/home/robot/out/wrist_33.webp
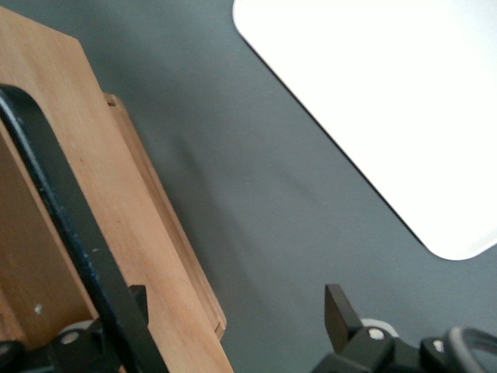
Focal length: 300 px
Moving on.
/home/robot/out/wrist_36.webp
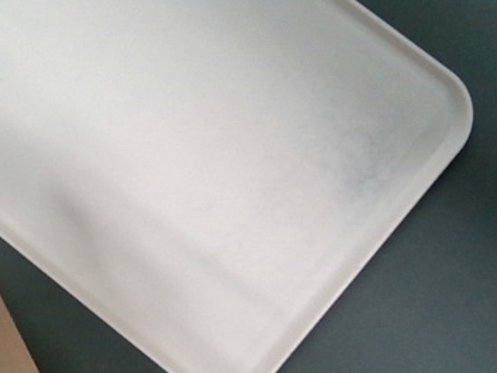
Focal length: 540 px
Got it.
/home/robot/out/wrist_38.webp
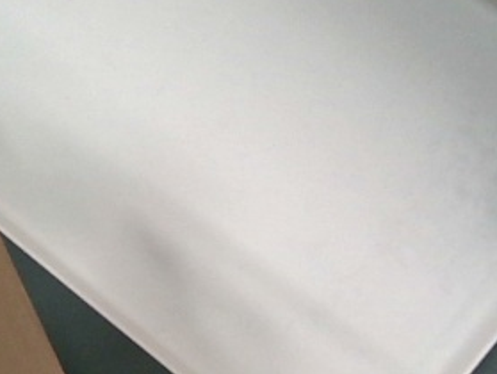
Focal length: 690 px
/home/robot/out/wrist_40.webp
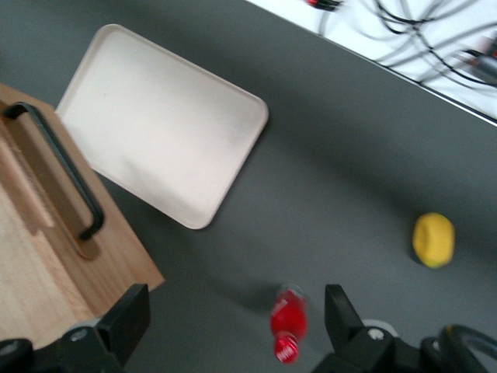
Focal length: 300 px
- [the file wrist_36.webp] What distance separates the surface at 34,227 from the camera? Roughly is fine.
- The depth is 37 cm.
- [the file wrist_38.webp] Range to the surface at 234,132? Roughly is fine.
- It's about 39 cm away.
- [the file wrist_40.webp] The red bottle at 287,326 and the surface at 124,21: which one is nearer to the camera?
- It's the red bottle at 287,326.
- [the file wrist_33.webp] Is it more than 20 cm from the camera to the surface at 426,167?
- yes
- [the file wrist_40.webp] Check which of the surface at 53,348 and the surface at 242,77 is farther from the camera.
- The surface at 242,77 is further away.
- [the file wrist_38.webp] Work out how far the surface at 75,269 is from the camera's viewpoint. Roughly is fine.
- 41 cm, roughly.
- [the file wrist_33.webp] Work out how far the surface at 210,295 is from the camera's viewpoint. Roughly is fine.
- Around 40 cm.
